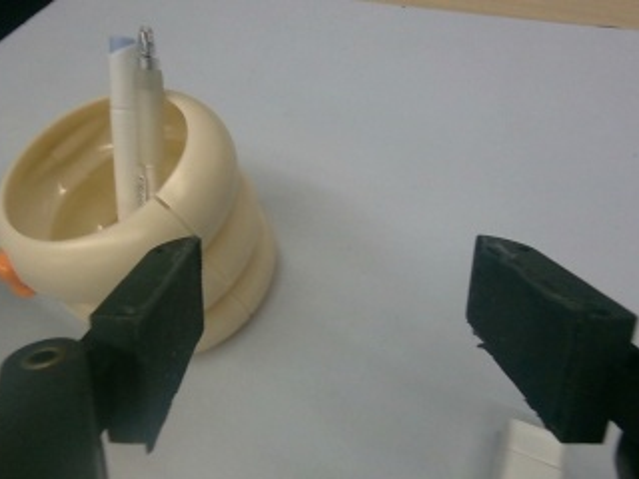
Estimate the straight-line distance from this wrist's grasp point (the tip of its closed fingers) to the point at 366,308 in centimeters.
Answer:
11.0

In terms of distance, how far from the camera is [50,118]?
0.358 metres

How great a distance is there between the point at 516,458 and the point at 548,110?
0.204 metres

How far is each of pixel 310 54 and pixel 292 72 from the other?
2.4 cm

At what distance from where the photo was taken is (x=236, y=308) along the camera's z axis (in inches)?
7.95

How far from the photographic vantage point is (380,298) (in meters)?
0.219

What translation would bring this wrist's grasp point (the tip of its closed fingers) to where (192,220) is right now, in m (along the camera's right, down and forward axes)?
(-0.048, -0.015, 0.039)

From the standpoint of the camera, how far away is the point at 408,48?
0.326 metres

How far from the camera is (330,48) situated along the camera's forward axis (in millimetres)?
345

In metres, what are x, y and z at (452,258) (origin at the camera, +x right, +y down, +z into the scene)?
(0.068, 0.010, 0.225)

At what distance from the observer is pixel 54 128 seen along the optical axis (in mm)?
188

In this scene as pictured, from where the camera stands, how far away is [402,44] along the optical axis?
33.0 cm

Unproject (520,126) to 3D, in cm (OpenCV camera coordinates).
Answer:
(12.0, -6.8, 26.5)

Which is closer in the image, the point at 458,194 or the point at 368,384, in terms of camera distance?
the point at 368,384

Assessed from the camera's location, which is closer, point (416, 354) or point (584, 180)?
point (416, 354)

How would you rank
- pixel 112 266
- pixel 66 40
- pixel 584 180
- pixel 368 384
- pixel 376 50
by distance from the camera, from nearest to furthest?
pixel 112 266 → pixel 368 384 → pixel 584 180 → pixel 376 50 → pixel 66 40

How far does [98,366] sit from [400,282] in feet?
0.572

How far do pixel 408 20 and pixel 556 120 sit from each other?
14.8 cm

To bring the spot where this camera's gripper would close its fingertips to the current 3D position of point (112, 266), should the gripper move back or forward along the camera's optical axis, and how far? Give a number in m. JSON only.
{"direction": "forward", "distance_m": 0.031}

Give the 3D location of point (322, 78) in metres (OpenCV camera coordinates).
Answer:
(0.002, -0.121, 0.326)

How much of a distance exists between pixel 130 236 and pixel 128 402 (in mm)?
88

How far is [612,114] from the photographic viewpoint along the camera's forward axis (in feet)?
0.849

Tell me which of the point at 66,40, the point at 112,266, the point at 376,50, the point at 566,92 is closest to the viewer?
the point at 112,266

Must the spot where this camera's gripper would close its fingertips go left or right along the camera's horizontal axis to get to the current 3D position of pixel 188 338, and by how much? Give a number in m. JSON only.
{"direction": "left", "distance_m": 0.028}

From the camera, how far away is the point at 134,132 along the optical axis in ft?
0.586

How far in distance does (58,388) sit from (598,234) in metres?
0.238
